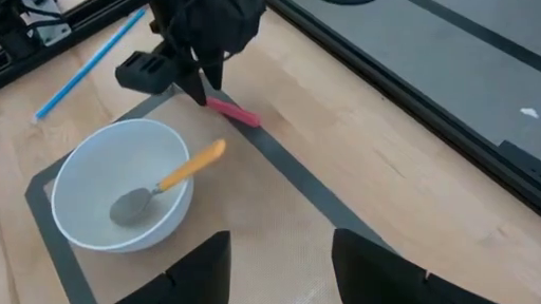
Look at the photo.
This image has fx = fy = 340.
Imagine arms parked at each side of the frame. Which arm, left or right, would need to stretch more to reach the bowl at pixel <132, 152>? right
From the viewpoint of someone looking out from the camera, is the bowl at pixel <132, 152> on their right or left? left
